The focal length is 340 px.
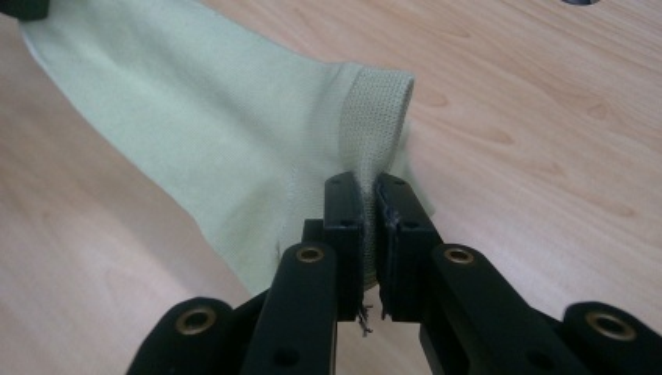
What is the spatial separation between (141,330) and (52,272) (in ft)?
0.219

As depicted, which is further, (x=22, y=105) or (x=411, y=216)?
(x=22, y=105)

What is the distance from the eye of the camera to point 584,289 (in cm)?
19.6

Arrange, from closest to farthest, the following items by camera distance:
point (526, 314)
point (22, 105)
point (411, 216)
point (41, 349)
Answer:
point (526, 314) < point (411, 216) < point (41, 349) < point (22, 105)

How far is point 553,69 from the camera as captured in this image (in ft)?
0.824

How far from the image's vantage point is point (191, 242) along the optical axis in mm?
203

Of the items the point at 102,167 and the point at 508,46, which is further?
the point at 508,46

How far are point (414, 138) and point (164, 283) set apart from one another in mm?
180

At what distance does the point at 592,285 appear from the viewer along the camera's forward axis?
0.197m

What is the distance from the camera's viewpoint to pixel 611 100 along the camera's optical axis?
24.2 cm

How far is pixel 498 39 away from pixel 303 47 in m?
0.151

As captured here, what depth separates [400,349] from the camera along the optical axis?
0.185 metres

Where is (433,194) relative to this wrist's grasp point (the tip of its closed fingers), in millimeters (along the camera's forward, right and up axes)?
(104, 57, 2)

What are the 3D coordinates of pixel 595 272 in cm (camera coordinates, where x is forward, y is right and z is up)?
(20.0, 15.7, -5.1)

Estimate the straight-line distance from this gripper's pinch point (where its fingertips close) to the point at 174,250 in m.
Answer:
0.139

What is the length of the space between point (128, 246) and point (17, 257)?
0.066 m

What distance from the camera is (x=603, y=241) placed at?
20.6cm

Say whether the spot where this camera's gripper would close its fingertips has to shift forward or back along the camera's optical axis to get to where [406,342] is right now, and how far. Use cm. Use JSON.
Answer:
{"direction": "forward", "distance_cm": 7.3}

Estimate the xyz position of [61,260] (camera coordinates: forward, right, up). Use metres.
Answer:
(0.200, -0.160, -0.043)

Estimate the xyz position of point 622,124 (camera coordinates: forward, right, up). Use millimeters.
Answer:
(235, 204, 44)

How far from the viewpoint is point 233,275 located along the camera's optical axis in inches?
7.76

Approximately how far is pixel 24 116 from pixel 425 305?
293 mm

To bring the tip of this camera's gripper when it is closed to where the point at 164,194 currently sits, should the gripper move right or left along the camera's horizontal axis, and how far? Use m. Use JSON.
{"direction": "left", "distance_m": 0.113}

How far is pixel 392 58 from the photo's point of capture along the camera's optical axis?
25.4cm

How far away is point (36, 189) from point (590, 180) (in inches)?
14.13

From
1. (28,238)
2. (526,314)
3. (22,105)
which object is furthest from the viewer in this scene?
(22,105)

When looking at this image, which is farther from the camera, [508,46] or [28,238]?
[508,46]
